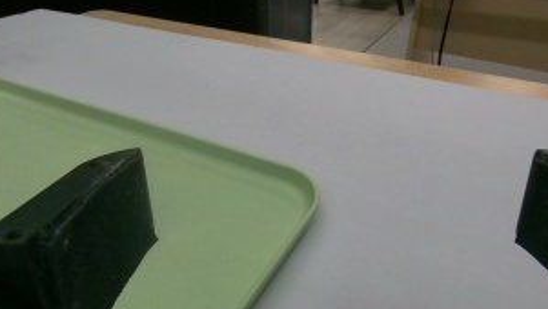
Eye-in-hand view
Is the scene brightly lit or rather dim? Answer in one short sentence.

The scene is rather dim.

Find the depth of the spot at (x=299, y=255). In m, please. No need to be exact.

about 0.22 m

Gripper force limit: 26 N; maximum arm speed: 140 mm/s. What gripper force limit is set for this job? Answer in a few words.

26 N

What distance is the spot at (x=474, y=97) from the camera at (m)? No need to be exact.

about 0.39 m

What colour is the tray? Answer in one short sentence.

The tray is light green.

What's the z-distance of the tray located at (x=19, y=142) from the camera (m)? No need to be exact.

about 0.33 m

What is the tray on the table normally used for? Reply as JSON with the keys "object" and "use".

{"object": "tray", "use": "carrying or holding items such as food and dishes"}

